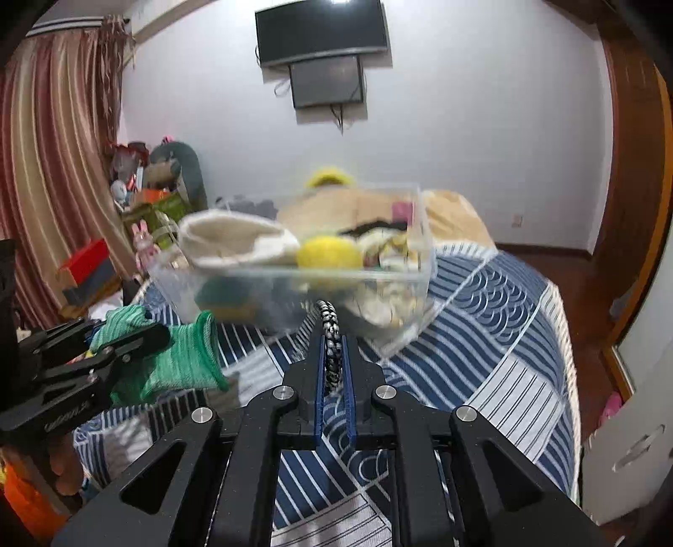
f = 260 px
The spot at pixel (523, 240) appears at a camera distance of 1.47 meters.
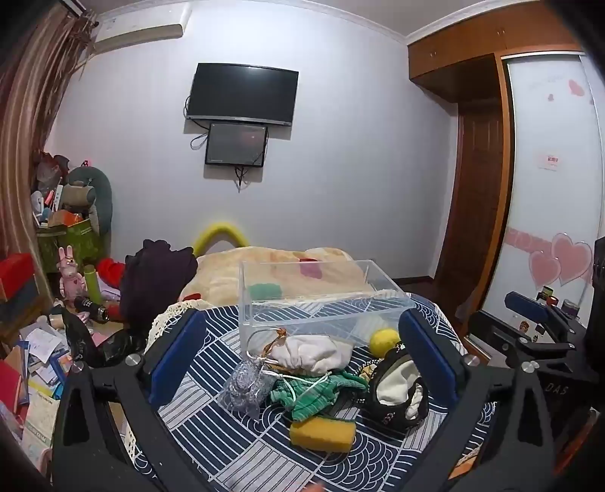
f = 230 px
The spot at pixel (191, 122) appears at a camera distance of 1.30 meters.
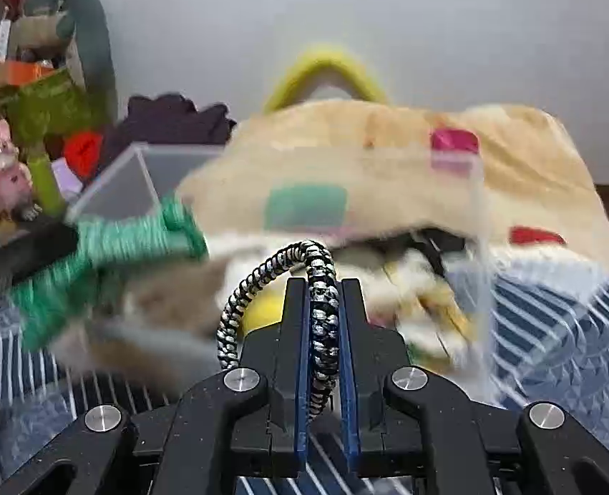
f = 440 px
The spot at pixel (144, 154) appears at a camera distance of 0.32 meters.
